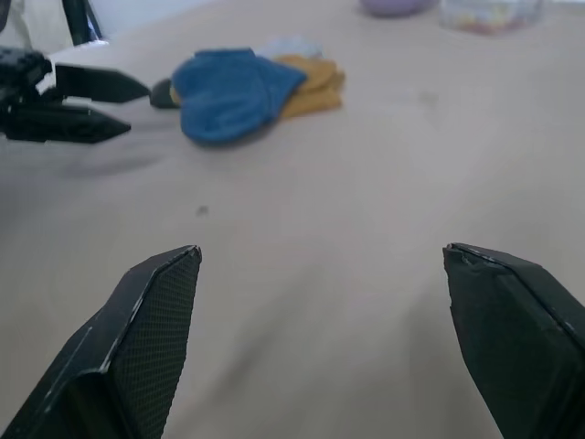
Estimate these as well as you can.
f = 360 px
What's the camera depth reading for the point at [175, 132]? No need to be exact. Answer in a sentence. The camera depth at the point at [175, 132] is 33 cm.
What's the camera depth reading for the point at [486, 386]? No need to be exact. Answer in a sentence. The camera depth at the point at [486, 386] is 8 cm.
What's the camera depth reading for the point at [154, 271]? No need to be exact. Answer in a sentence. The camera depth at the point at [154, 271] is 8 cm.
